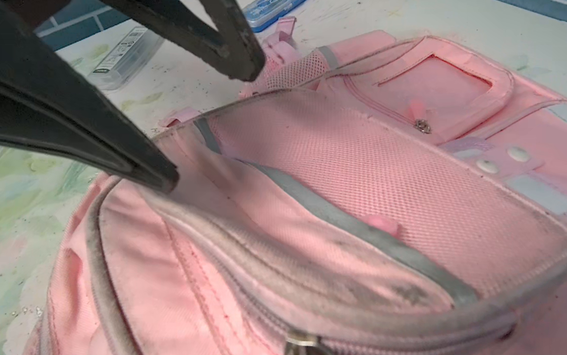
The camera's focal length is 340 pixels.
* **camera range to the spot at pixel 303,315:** 9.7 centimeters
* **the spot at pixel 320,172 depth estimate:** 16.5 centimeters
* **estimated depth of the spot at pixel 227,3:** 13.2 centimeters
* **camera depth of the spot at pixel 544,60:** 38.8 centimeters
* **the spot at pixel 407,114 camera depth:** 29.1 centimeters
